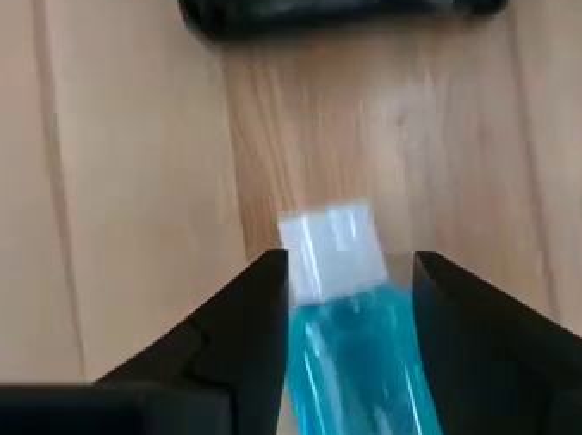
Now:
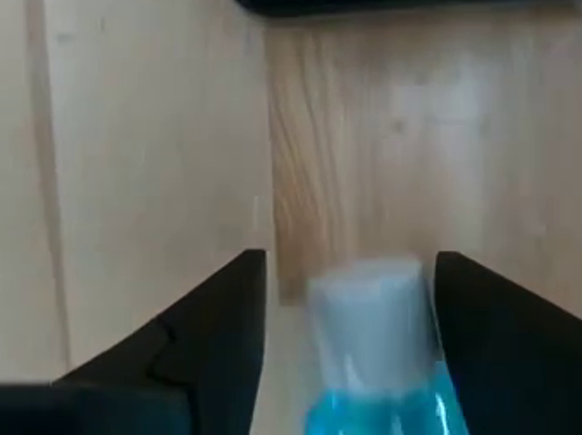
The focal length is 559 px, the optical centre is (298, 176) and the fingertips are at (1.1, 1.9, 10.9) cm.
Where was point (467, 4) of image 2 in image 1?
[378, 25]
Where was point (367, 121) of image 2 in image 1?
[307, 120]
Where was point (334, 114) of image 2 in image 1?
[281, 116]
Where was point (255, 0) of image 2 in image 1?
[211, 31]
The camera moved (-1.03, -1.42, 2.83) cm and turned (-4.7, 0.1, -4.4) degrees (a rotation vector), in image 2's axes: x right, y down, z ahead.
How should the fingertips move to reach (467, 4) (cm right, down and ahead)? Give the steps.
Match in image 1: (378, 25)
Lens distortion: small
With the camera's turn undone = (378, 25) rotated by (4.7, -0.1, 4.4) degrees = (392, -19)
Parallax in x = 392 − 467 = -75 px
Pixels from centre = 392 − 298 = 94 px
Depth = (focal length × move right − pixels from centre × move ahead) / parallax = (559 × (-1.03) − 94 × 2.83) / (-75) = (-575.77 − 266.02) / (-75) = -841.79 / (-75) = 11.2 cm
Right of the camera = (x − centre x) × depth / focal length = (467 − 298) × 11.2 / 559 = 3.4 cm
Down from the camera = (y − centre y) × depth / focal length = (4 − 176) × 11.2 / 559 = -3.4 cm
From the fingertips = (right, down, depth) − fingertips = (3.4, -3.4, 11.2) − (1.1, 1.9, 10.9) = (2.3, -5.3, 0.3) cm
Between the fingers? no
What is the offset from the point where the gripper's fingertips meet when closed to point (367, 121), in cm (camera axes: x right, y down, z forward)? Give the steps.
Match in image 1: (307, 120)
Lens distortion: small
With the camera's turn undone = (307, 120) rotated by (4.7, -0.1, 4.4) degrees = (312, 74)
Parallax in x = 312 − 367 = -55 px
Pixels from centre = 312 − 298 = 14 px
Depth = (focal length × move right − pixels from centre × move ahead) / parallax = (559 × (-1.03) − 14 × 2.83) / (-55) = (-575.77 − 39.62) / (-55) = -615.39 / (-55) = 11.2 cm
Right of the camera = (x − centre x) × depth / focal length = (367 − 298) × 11.2 / 559 = 1.4 cm
Down from the camera = (y − centre y) × depth / focal length = (121 − 176) × 11.2 / 559 = -1.1 cm
From the fingertips = (right, down, depth) − fingertips = (1.4, -1.1, 11.2) − (1.1, 1.9, 10.9) = (0.3, -3.0, 0.3) cm
Between the fingers? no
